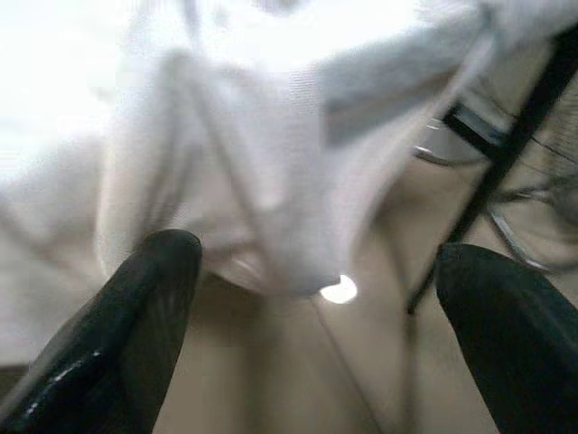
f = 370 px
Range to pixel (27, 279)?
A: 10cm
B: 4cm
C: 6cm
A
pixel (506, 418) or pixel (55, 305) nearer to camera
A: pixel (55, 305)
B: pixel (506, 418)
B
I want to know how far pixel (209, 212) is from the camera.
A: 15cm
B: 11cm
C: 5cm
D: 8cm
B
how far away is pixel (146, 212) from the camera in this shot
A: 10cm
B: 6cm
A
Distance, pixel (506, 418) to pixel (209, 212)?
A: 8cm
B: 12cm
A
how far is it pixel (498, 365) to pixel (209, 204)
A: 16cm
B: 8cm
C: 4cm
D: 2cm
B
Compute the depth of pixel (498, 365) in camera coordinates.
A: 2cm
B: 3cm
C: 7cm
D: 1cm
C
